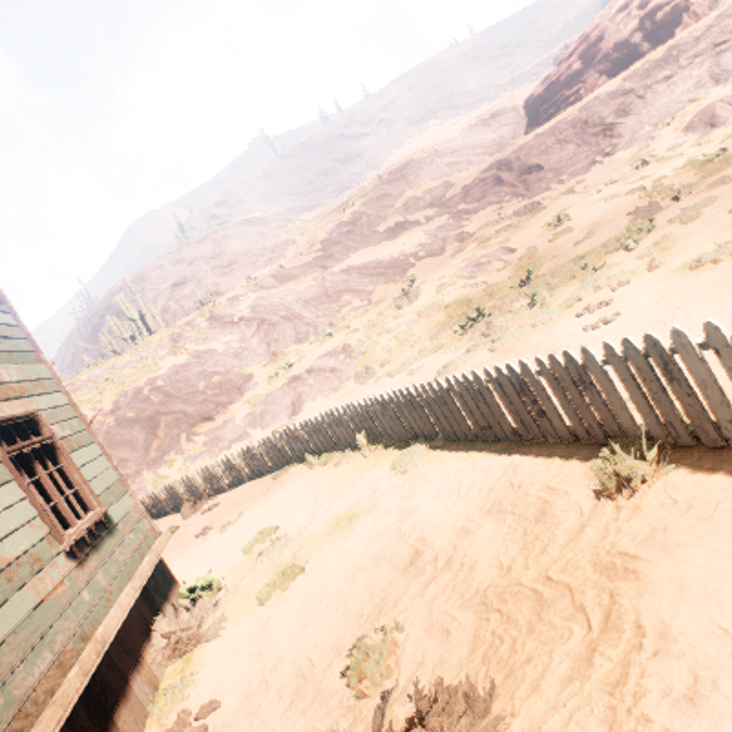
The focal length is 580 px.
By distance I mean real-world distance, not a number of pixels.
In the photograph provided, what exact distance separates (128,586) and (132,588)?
2.2 inches

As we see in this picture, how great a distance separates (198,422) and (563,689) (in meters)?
24.5

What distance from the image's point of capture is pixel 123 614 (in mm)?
6050

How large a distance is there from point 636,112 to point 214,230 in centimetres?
4634

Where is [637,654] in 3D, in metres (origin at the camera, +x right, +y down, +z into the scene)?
(1.44, 1.52, 3.13)

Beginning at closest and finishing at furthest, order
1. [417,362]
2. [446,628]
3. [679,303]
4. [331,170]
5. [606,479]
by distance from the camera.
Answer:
[446,628]
[606,479]
[679,303]
[417,362]
[331,170]

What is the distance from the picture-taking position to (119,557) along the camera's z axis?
6.97 m

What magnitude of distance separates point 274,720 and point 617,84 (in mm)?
43801

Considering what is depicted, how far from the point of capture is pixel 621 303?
10.5m

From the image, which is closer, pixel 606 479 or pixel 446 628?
pixel 446 628

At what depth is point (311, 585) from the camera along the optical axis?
6588 mm

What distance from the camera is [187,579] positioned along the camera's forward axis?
9834 millimetres

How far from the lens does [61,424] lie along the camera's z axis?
7614 millimetres

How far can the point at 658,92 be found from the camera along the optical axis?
3602 centimetres

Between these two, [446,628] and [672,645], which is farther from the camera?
[446,628]

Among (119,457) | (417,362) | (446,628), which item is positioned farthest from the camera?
(119,457)

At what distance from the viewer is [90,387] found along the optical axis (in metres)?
33.5

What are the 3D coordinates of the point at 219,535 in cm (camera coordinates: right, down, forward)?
(-290, 335, 1157)

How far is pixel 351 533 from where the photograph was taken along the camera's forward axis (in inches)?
293

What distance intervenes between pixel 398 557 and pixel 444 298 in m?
18.1

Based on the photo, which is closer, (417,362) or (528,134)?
(417,362)

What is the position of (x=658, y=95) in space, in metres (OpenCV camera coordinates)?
(17.89, -16.61, 35.93)

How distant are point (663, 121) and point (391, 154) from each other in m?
44.6
